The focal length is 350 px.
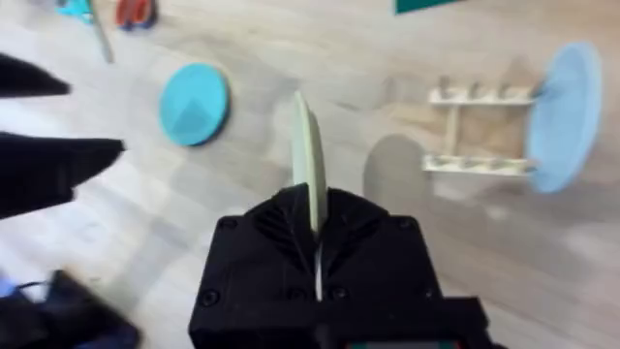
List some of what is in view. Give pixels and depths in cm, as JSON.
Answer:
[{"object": "wooden dish rack", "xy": [476, 131], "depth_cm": 35.6}, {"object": "pale blue plate", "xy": [561, 114], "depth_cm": 26.7}]

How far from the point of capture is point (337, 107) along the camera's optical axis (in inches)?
16.35

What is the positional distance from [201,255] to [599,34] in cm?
49.5

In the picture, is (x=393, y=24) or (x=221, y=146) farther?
(x=221, y=146)

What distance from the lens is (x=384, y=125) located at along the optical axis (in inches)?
15.44

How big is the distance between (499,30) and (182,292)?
0.49 m

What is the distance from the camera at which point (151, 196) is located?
0.51 m

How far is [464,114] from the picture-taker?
0.36 m

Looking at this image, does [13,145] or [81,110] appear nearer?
[13,145]

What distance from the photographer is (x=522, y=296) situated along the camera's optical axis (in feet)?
1.09

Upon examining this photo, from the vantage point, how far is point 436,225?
0.36m

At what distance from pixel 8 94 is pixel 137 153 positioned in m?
0.24

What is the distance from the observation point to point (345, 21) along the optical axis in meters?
0.42

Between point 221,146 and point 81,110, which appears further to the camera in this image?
point 81,110

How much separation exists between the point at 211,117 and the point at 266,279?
0.39 m

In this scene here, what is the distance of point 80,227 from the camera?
559 millimetres

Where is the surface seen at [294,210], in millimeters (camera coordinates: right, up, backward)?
(-9, -19, -158)

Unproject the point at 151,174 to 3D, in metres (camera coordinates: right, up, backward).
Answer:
(-0.236, -0.008, -0.514)
